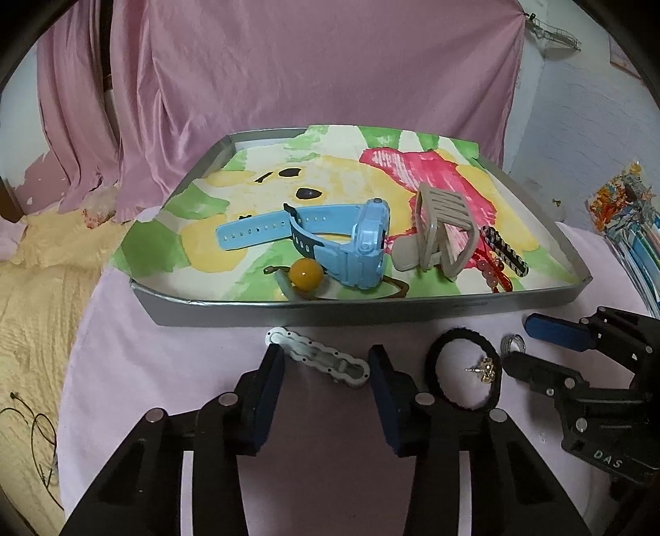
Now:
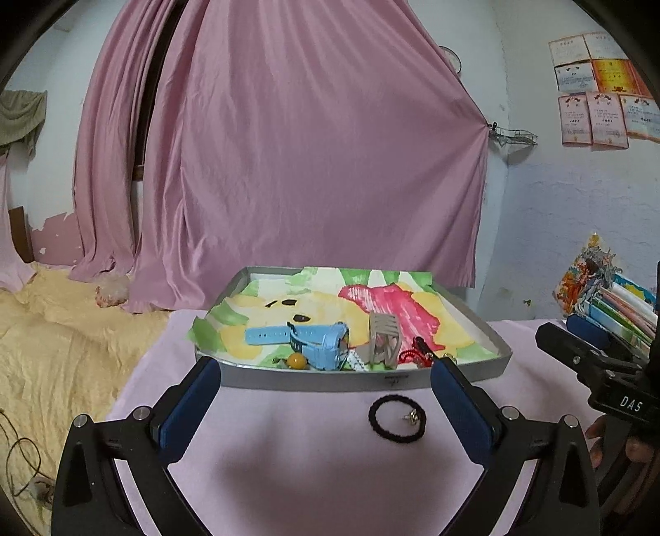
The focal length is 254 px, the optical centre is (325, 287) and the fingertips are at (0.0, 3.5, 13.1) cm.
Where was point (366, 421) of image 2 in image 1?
[422, 377]
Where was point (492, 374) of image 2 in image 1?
[566, 299]
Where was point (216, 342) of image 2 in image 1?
[173, 254]
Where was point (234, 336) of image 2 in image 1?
[205, 235]
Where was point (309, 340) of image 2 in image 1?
[323, 232]
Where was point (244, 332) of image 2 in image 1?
[216, 232]
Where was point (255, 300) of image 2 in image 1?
[241, 175]
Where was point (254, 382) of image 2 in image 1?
[227, 319]
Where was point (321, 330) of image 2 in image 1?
[343, 213]
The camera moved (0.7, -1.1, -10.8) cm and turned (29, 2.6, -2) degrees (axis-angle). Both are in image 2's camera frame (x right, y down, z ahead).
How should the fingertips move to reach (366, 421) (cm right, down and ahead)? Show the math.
In image 1: (422, 377)
Lens distortion: large, but it mostly cancels out here
With the camera's turn undone = (422, 377) rotated by (-29, -2.6, 2) degrees = (439, 575)
Parallax in y = 575 − 421 = 154 px
Pixels from centre = 575 − 287 = 288 px
Depth = (focal length × move down − pixels from centre × move ahead) ÷ parallax = (254 × (-1.1) − 288 × (-10.8)) ÷ 154 = (-279.4 − (-3110.4)) ÷ 154 = 2831 ÷ 154 = 18.4 cm
Right of the camera ≈ 3.3 cm
Down from the camera ≈ 11.0 cm
Offset = (right, down, depth) − fingertips = (3.3, 11.0, 18.4) − (0.0, 3.5, 13.1) = (3.3, 7.5, 5.3) cm
Between the fingers? no
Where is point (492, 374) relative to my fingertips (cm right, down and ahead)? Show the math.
In image 1: (566, 299)
Lens distortion: too large to triangulate
Depth ≈ 23.8 cm
Right of the camera ≈ 19.5 cm
Down from the camera ≈ 10.2 cm
Offset = (right, down, depth) − fingertips = (19.5, 10.2, 23.8) − (0.0, 3.5, 13.1) = (19.5, 6.7, 10.7) cm
Between the fingers? no
